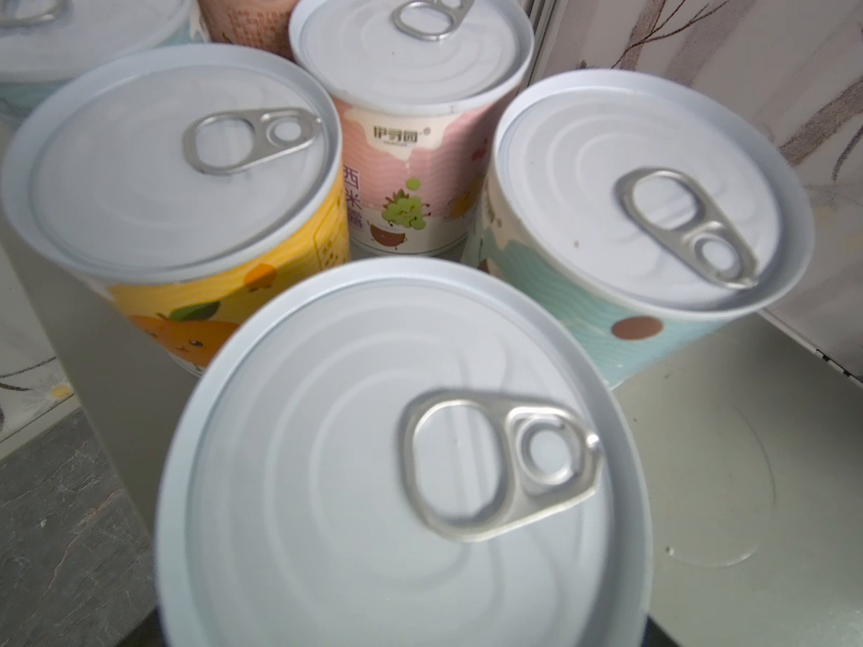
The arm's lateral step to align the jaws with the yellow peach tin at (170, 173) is 5.3 cm to the left.
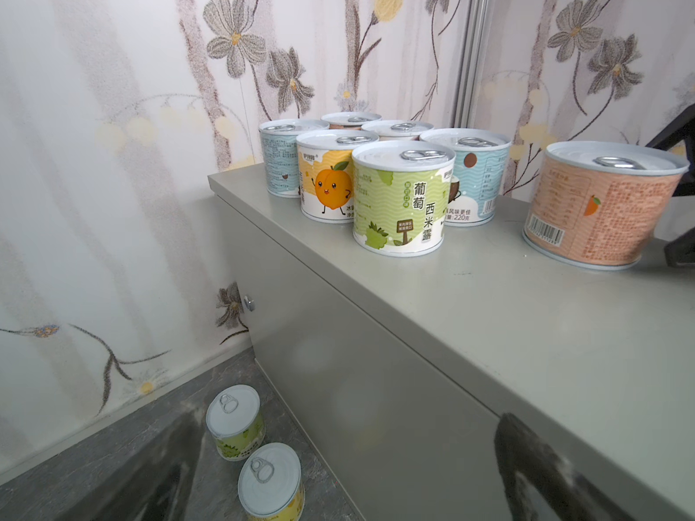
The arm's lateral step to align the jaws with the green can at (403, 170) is 3.8 cm to the right.
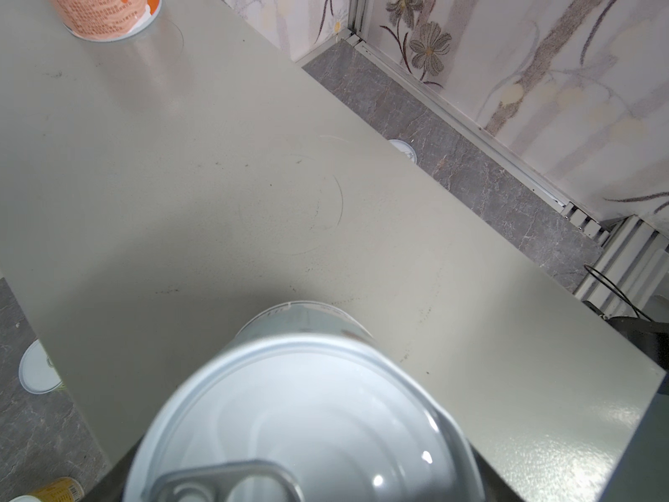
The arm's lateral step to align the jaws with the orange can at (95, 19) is 13.8 cm to the left.
